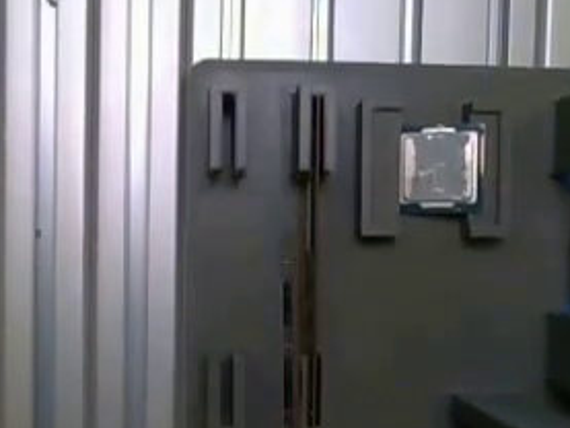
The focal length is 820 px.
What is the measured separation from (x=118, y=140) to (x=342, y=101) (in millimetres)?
97

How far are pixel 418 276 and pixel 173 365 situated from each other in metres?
0.113

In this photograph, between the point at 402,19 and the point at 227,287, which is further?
the point at 402,19

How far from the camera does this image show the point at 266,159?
348 mm

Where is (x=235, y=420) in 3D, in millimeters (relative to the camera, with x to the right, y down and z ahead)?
(-20, 84, 322)

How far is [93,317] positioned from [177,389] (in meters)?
0.048

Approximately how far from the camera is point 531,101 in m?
0.366

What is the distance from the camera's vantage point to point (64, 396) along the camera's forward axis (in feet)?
1.118

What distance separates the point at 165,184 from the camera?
35.1 centimetres

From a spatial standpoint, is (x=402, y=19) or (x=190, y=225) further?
(x=402, y=19)

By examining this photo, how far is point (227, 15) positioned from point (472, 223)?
13.7cm

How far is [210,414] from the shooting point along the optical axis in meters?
0.324

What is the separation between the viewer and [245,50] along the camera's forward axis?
36.0 centimetres

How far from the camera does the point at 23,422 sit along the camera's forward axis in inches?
13.29

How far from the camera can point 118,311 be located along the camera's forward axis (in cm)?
34.6

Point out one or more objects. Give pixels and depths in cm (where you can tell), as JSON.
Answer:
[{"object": "grey holder", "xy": [394, 346], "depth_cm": 35.2}, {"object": "small square chip", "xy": [441, 165], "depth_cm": 35.1}, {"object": "ram", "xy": [301, 305]}]

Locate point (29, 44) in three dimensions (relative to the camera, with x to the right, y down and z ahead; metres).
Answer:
(-0.108, -0.071, 0.348)
